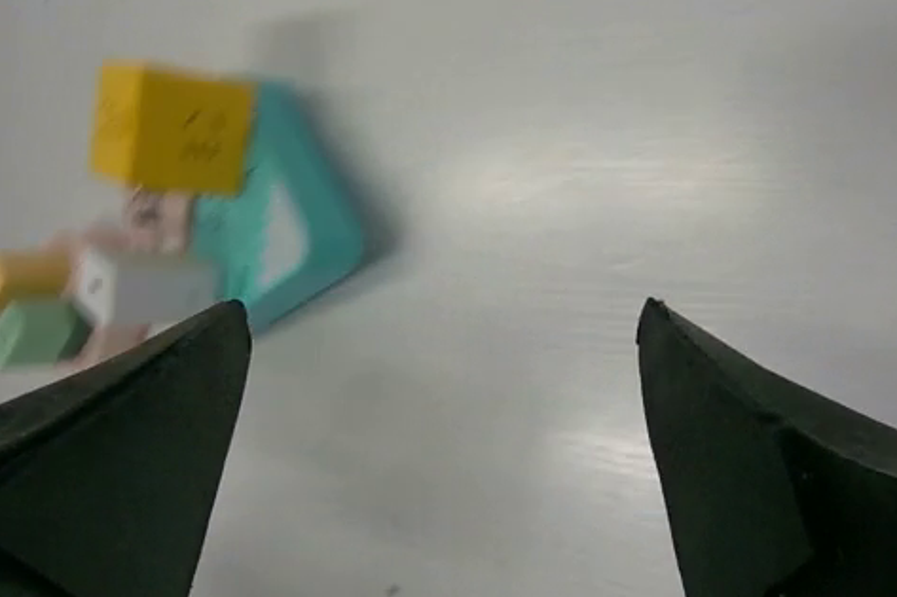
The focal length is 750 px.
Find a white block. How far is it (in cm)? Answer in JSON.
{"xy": [124, 289], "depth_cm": 35.7}
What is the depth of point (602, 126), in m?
0.315
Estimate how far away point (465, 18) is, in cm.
35.3
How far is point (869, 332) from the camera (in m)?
0.259
